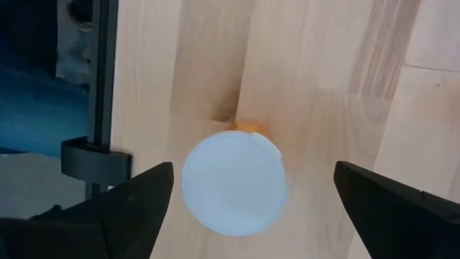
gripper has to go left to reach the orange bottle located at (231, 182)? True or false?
True
